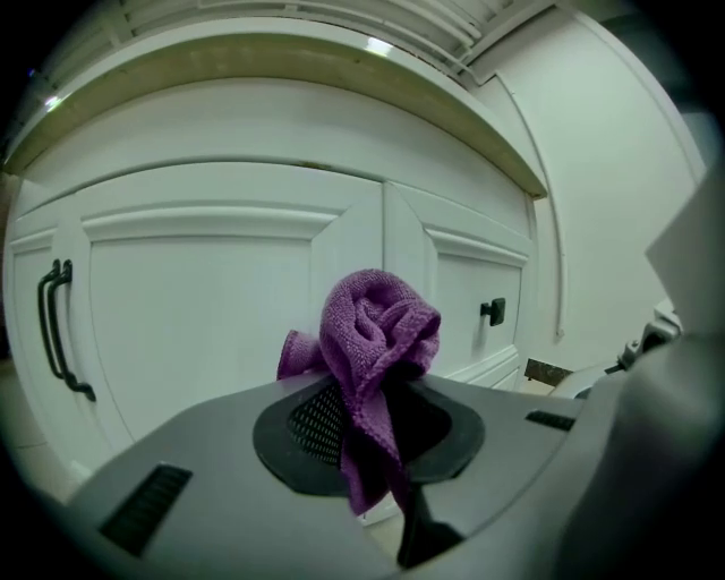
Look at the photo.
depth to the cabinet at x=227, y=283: 9cm
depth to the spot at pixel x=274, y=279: 10cm
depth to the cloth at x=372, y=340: 8cm
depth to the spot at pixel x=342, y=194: 10cm
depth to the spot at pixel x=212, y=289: 8cm
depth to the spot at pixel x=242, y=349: 9cm
